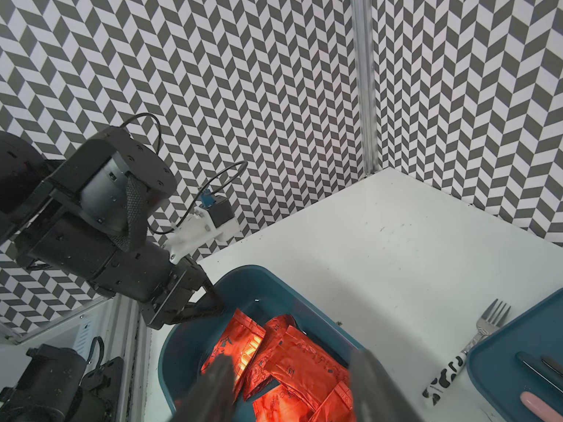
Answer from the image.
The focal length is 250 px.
Calculate the distance from the tea bags at <287, 362> to the spot at pixel <515, 199>.
Answer: 0.467 meters.
How far back from the lens is the spot at pixel <557, 341>?
Answer: 0.320 meters.
what depth is the tea bags at <287, 362> at
Answer: 0.283 meters.
Please report the distance between the lens and the spot at pixel <233, 276>.
Answer: 0.337 meters.
Farther one, the fork at <470, 343> or the spot at pixel <148, 111>?
Answer: The spot at pixel <148, 111>.
